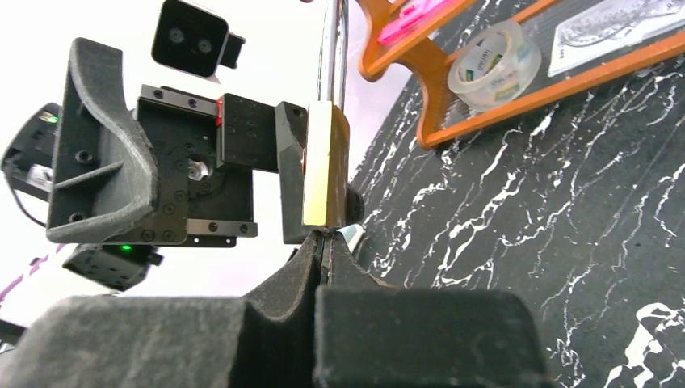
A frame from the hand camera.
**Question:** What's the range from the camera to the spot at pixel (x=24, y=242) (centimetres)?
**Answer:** Roughly 61.6 centimetres.

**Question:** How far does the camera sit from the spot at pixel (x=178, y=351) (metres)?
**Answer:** Roughly 0.030 metres.

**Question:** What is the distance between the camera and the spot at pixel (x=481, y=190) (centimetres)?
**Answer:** Roughly 44.4 centimetres.

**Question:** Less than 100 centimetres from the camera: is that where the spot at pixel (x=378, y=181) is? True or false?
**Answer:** True.

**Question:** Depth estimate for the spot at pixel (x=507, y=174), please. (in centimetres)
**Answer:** Roughly 42.2 centimetres.

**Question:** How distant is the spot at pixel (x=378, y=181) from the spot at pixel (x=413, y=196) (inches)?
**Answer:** Roughly 4.8 inches.

